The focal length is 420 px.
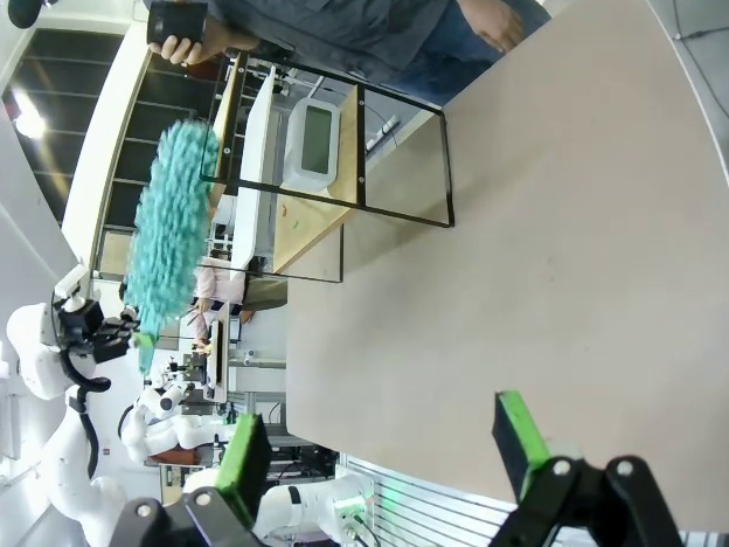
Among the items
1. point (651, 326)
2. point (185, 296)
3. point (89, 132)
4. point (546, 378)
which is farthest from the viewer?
point (89, 132)

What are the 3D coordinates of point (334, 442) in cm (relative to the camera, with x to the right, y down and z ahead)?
(-6.8, 38.0, 89.4)

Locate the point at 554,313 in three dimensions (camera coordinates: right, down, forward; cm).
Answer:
(20.8, 4.4, 42.8)

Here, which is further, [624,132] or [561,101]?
[561,101]

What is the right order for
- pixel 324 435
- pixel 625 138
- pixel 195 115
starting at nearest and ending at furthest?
1. pixel 625 138
2. pixel 324 435
3. pixel 195 115

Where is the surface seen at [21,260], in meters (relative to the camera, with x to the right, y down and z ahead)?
(-2.771, -0.125, 2.590)

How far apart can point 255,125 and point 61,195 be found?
3.882 metres

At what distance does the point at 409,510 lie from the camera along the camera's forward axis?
0.837 metres

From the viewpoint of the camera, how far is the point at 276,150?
2.169 m

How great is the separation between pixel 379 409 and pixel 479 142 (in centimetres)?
48.9

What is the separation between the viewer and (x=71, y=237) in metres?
4.468

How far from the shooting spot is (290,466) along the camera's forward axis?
2648 mm

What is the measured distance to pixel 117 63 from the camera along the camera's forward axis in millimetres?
4814

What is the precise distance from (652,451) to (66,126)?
6334 millimetres

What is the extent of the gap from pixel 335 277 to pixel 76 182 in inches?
207.19

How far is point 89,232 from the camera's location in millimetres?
4611

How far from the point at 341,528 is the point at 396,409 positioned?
50.7 cm

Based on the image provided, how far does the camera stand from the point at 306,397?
1.076 meters

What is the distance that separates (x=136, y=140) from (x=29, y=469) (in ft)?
14.850

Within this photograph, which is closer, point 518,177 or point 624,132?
point 624,132

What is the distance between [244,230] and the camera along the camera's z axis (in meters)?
2.108

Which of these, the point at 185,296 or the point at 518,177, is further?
the point at 185,296

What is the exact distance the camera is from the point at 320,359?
1010 millimetres
